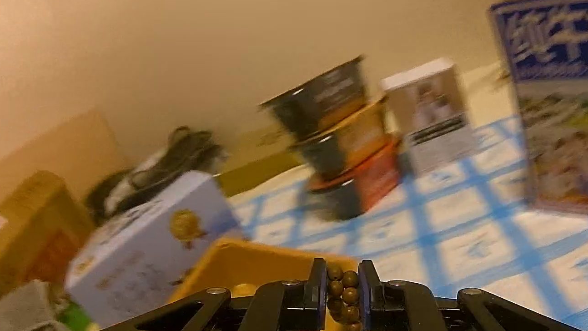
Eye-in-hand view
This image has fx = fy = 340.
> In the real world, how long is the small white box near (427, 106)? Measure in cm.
18.9 cm
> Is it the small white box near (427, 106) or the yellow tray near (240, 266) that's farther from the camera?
the small white box
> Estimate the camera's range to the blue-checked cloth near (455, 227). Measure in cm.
47.2 cm
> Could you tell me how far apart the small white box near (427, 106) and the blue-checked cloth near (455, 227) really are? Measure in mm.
233 mm
